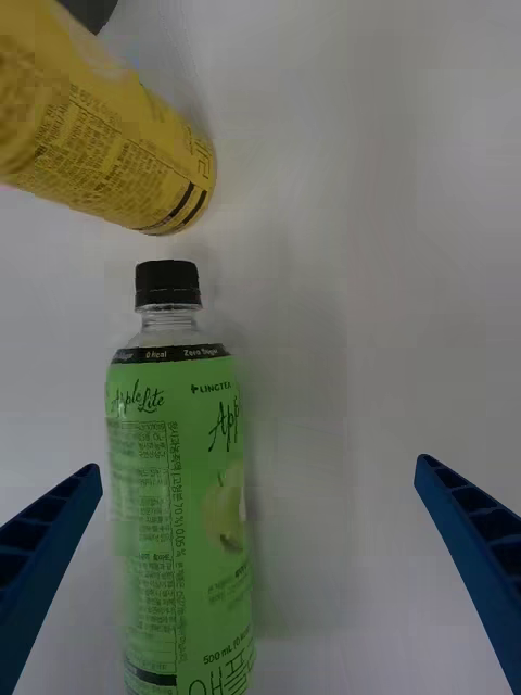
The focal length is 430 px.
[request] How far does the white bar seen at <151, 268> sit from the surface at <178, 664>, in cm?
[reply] can't see any white bar
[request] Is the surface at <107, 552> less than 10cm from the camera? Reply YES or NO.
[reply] NO
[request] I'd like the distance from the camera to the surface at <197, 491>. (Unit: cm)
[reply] 18.0cm
